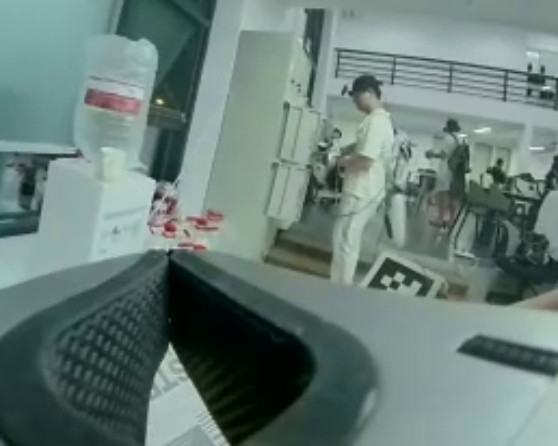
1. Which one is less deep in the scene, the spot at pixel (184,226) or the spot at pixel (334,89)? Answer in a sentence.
Of the two, the spot at pixel (184,226) and the spot at pixel (334,89), the one nearest the camera is the spot at pixel (184,226).
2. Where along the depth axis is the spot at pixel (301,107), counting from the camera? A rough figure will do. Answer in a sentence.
The range from the camera to the spot at pixel (301,107) is 8 ft.
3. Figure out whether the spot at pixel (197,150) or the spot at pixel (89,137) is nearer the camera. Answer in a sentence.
Of the spot at pixel (89,137) and the spot at pixel (197,150), the shallower in depth is the spot at pixel (89,137).
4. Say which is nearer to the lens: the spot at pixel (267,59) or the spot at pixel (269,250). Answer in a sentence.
Weighing the spot at pixel (267,59) against the spot at pixel (269,250) for camera distance, the nearer is the spot at pixel (267,59).
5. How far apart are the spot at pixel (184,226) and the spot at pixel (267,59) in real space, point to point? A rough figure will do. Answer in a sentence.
The actual distance between the spot at pixel (184,226) and the spot at pixel (267,59) is close to 4 ft.
